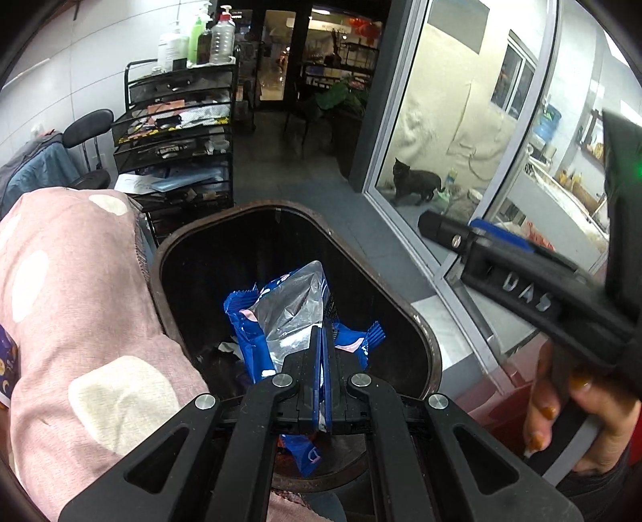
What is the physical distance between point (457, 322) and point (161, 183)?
1.273 m

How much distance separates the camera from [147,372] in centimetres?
10.9

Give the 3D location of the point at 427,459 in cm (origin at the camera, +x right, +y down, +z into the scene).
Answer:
(3.1, 5.6, 5.2)

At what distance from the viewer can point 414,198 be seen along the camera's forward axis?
1591 mm

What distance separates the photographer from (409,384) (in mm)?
229

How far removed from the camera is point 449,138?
144.5 centimetres

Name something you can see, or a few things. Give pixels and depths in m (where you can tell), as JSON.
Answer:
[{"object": "pink spotted table", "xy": [80, 322]}, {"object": "dark brown trash bin", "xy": [428, 345], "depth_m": 0.215}]

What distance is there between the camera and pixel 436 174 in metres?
1.669

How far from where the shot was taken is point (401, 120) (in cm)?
123.9

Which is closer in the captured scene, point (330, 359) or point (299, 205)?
point (330, 359)

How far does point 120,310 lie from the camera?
154 millimetres

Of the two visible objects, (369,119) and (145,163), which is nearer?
(145,163)

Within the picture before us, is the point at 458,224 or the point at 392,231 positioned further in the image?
the point at 392,231

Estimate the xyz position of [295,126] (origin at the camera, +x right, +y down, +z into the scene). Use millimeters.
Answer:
(-337, -1804, 2735)

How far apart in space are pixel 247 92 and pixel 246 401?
11.211ft

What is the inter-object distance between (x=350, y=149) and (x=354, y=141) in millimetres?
102

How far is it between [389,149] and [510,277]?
1552mm

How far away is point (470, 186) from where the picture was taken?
190.7 cm
